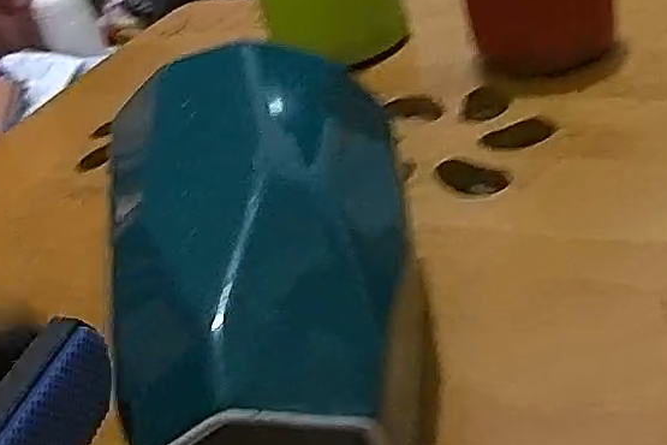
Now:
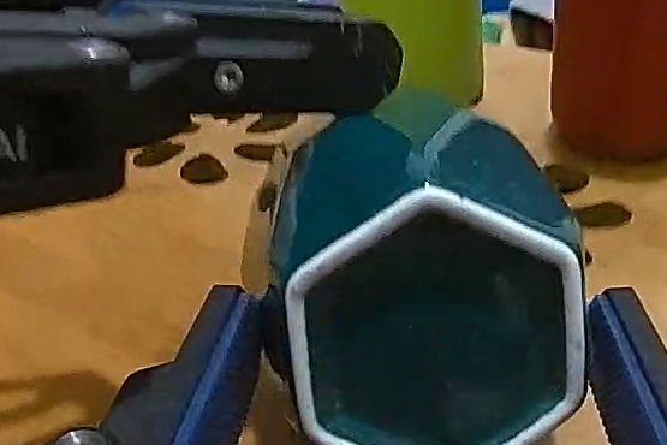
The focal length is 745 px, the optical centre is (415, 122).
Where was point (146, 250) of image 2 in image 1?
[85, 249]
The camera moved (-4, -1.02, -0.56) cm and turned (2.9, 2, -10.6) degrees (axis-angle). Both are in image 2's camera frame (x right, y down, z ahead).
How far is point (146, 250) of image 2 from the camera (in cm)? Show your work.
Match in image 1: (85, 249)
Lens distortion: too large to triangulate
Estimated depth: about 24.4 cm
